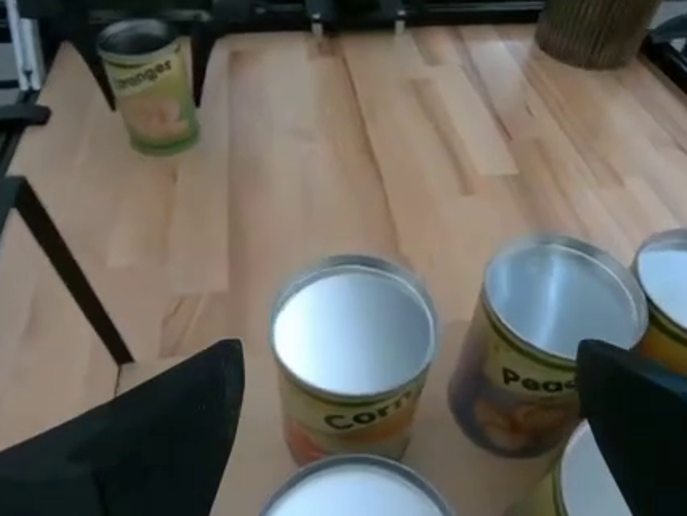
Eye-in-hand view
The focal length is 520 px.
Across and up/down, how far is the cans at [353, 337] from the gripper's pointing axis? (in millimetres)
The gripper should go 17 mm left and 41 mm down.
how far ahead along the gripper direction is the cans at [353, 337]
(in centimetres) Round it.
Roughly 9 cm.
